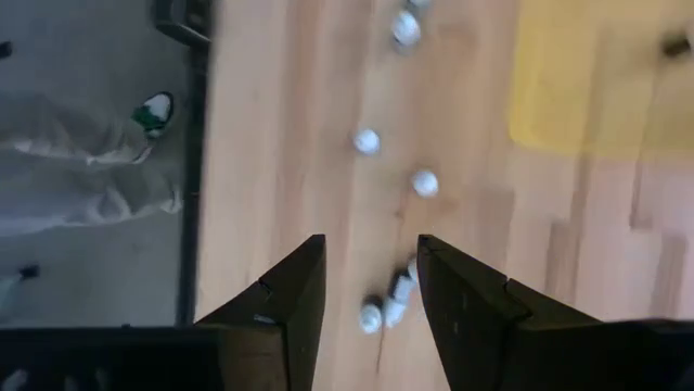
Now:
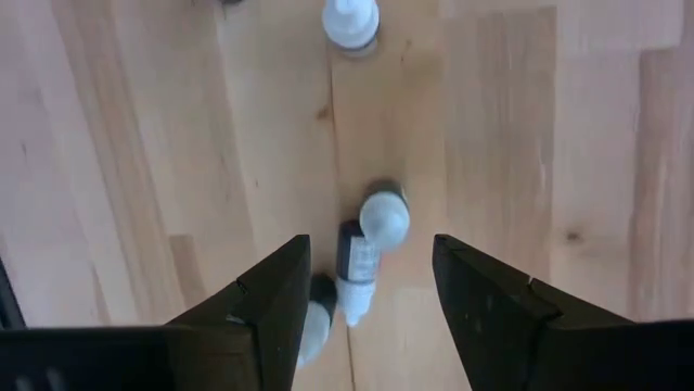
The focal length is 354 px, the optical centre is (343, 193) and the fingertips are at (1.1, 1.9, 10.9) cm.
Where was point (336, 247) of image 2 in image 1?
[387, 281]
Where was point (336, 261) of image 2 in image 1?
[388, 287]
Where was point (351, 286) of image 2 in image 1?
[394, 302]
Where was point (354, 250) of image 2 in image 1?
[400, 282]
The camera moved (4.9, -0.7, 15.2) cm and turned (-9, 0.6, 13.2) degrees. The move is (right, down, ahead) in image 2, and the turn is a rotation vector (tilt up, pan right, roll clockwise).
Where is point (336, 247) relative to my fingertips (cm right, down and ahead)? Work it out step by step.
In image 1: (387, 281)
Lens distortion: small
With the camera's turn undone = (387, 281) rotated by (9, -0.6, -13.2) degrees = (394, 213)
Parallax in x = 394 − 336 = 58 px
Pixels from centre = 394 − 343 = 51 px
Depth = (focal length × move right − pixels from centre × move ahead) / parallax = (354 × 4.9 − 51 × 15.2) / 58 = (1734.6 − 775.2) / 58 = 959.4 / 58 = 16.5 cm
Right of the camera = (x − centre x) × depth / focal length = (336 − 343) × 16.5 / 354 = -0.3 cm
Down from the camera = (y − centre y) × depth / focal length = (247 − 193) × 16.5 / 354 = 2.5 cm
From the fingertips = (right, down, depth) − fingertips = (-0.3, 2.5, 16.5) − (1.1, 1.9, 10.9) = (-1.4, 0.6, 5.6) cm
Between the fingers? no
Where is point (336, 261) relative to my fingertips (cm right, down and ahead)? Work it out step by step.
In image 1: (388, 287)
Lens distortion: small
With the camera's turn undone = (388, 287) rotated by (9, -0.6, -13.2) degrees = (397, 218)
Parallax in x = 397 − 336 = 61 px
Pixels from centre = 397 − 343 = 54 px
Depth = (focal length × move right − pixels from centre × move ahead) / parallax = (354 × 4.9 − 54 × 15.2) / 61 = (1734.6 − 820.8) / 61 = 913.8 / 61 = 15.0 cm
Right of the camera = (x − centre x) × depth / focal length = (336 − 343) × 15.0 / 354 = -0.3 cm
Down from the camera = (y − centre y) × depth / focal length = (261 − 193) × 15.0 / 354 = 2.9 cm
From the fingertips = (right, down, depth) − fingertips = (-0.3, 2.9, 15.0) − (1.1, 1.9, 10.9) = (-1.4, 1.0, 4.1) cm
Between the fingers? no
